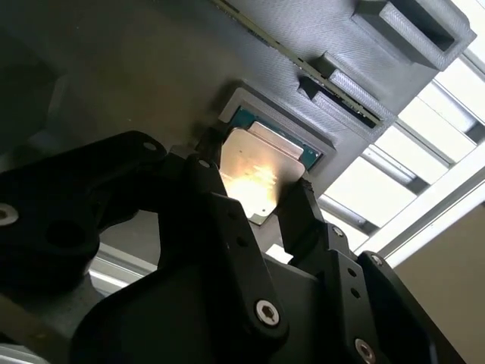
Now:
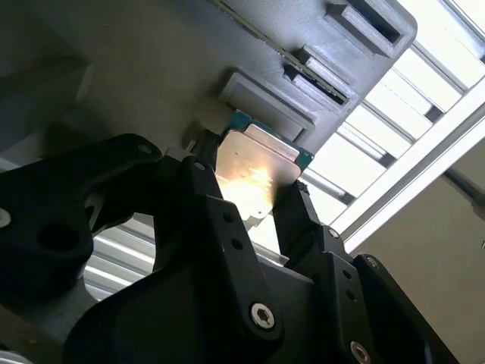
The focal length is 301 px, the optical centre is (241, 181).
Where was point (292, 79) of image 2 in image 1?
[310, 96]
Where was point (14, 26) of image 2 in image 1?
out of view
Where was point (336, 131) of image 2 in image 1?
[360, 154]
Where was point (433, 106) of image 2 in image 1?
[477, 123]
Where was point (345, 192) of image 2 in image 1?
[365, 220]
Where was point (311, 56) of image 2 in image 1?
[335, 68]
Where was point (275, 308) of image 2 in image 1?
on the gripper
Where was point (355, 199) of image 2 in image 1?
[377, 228]
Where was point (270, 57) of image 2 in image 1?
[282, 67]
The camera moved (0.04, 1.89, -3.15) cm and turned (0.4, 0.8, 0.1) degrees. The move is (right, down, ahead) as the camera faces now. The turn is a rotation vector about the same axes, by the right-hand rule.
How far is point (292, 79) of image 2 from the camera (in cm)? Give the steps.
Match in image 1: (310, 96)
Lens distortion: small
With the camera's turn undone = (310, 96) rotated by (-0.4, -0.8, -0.1) degrees = (305, 98)
Parallax in y = 98 - 79 = 19 px
Pixels from centre = 98 - 181 = -83 px
Depth = (focal length * move down - pixels from centre * move ahead) / parallax = (301 * 1.89 - (-83) * (-3.15)) / 19 = (568.89 - 261.45) / 19 = 307.44 / 19 = 16.2 cm
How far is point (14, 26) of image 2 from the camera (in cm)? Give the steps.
Match in image 1: out of view, so can't triangulate
Depth by eye ~ 15.7 cm
